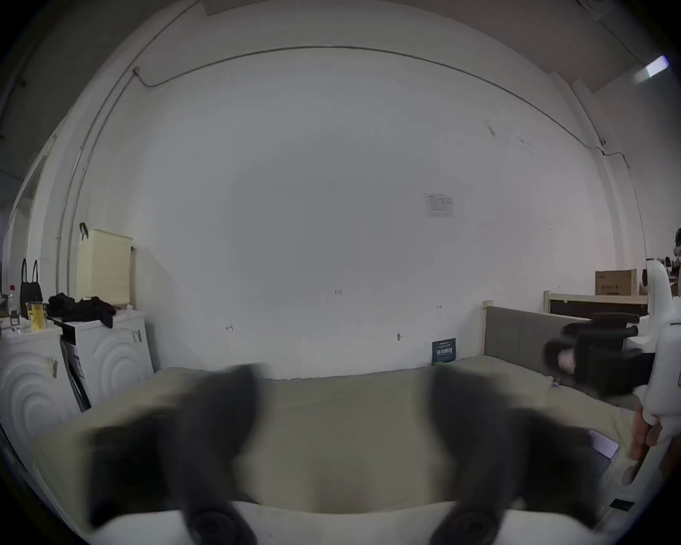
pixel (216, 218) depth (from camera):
1.12m
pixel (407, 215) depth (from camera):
1.20m
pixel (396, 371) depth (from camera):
1.09m
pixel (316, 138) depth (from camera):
1.17m
